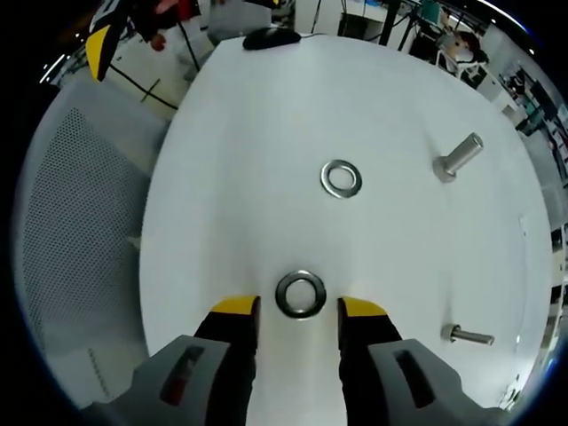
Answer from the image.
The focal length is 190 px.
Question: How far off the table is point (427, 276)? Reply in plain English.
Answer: It's 0.0 centimetres up.

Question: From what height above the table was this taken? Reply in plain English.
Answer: It's 13.2 centimetres up.

